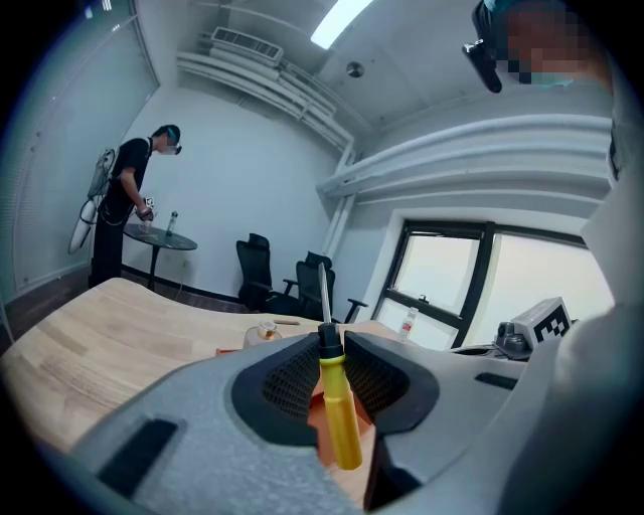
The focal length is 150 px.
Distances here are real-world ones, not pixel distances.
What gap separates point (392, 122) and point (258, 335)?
8.872ft

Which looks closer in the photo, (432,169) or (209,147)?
(432,169)

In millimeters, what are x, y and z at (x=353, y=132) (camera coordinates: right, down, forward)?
(472, -2087, 2088)

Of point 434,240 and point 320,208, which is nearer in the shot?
point 434,240

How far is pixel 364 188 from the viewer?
1.709m

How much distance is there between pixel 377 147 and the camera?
188.3cm

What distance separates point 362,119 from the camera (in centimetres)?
166.6

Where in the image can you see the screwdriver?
(340, 417)

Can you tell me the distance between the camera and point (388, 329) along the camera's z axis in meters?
0.887

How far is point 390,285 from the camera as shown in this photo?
1638mm

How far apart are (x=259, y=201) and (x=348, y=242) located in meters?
1.317

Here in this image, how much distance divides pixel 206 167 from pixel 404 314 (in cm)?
282.6

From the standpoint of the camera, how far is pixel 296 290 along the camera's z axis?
2.180 meters

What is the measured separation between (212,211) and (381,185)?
2042mm

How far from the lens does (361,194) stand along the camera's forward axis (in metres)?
2.015

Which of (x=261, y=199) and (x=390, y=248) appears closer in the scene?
(x=390, y=248)

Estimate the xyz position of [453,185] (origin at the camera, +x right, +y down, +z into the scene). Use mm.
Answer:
(1135, -639, 1038)

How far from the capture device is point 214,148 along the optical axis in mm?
1398
